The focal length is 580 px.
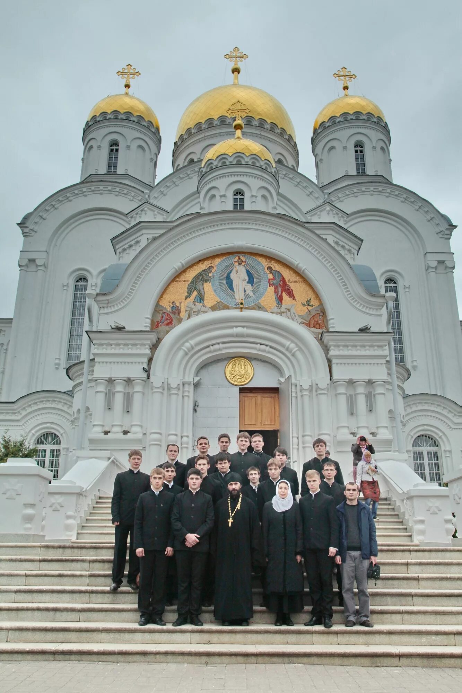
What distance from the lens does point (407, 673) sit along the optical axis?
15.7 feet

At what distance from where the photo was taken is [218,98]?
24250mm

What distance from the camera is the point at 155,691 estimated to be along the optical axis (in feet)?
14.0

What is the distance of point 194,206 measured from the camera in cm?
2064

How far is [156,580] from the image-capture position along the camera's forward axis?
5.68 m

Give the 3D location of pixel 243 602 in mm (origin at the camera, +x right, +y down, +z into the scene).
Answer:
(121, 2405, 5500)

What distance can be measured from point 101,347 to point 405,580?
879cm

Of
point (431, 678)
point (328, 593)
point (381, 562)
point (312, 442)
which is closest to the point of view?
point (431, 678)

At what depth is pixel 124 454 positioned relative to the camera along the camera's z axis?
1244 cm

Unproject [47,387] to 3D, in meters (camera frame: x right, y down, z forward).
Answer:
(-5.97, 1.35, 19.00)

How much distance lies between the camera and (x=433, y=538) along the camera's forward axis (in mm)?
7992

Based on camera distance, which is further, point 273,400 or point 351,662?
point 273,400

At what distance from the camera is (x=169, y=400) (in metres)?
13.0

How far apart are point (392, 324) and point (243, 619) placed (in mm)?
15287

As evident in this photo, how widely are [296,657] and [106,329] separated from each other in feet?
31.8

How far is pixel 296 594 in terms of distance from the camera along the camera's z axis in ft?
18.6

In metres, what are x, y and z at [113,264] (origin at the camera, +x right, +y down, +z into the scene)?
(-3.09, -2.15, 15.39)

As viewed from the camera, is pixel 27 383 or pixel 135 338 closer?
pixel 135 338

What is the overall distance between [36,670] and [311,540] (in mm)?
2698

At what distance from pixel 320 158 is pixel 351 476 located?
17.0 meters

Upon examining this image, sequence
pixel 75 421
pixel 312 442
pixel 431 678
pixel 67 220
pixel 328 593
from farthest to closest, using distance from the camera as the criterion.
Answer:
pixel 67 220 → pixel 75 421 → pixel 312 442 → pixel 328 593 → pixel 431 678

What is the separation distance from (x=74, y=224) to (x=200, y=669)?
18778 mm

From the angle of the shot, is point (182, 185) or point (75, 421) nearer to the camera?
point (75, 421)
